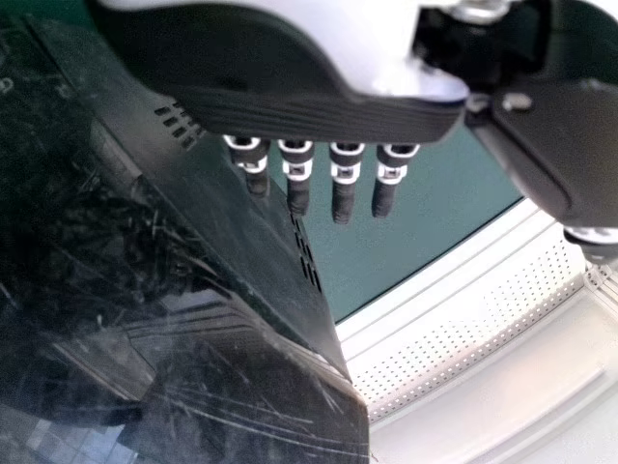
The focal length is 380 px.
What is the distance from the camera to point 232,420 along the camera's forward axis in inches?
4.14

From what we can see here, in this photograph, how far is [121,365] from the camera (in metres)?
0.085

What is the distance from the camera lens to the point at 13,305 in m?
0.067

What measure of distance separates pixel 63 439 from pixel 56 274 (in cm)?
4.0

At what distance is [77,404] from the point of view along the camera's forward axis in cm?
7.1

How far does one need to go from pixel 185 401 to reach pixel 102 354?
2.8cm

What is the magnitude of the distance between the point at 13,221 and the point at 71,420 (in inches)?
1.96

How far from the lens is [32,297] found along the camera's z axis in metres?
0.072

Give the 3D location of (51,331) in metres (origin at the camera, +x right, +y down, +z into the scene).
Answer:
(-0.063, 0.026, 0.074)

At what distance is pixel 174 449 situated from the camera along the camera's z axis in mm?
85

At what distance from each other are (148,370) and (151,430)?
1.6 cm

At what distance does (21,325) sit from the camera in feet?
0.221

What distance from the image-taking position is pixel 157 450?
0.081 meters

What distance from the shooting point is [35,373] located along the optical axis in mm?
66

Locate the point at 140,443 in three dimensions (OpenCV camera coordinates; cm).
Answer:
(-4.4, 5.6, 7.8)

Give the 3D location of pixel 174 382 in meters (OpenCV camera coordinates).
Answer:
(-0.041, 0.045, 0.096)

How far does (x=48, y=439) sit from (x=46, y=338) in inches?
0.92

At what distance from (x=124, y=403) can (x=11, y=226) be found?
0.172 ft
